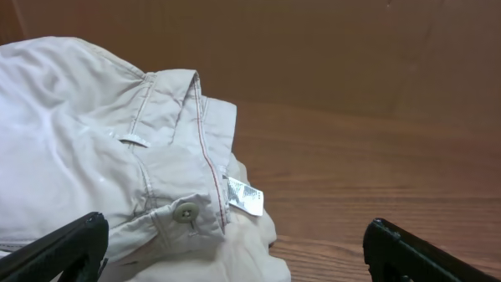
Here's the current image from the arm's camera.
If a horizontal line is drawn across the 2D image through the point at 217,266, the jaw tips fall above it.
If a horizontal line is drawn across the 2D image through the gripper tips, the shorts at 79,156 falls above it.
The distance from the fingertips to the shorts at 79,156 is 15.1 cm.
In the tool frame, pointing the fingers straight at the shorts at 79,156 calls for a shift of 11.4 cm to the left and 2.9 cm down.
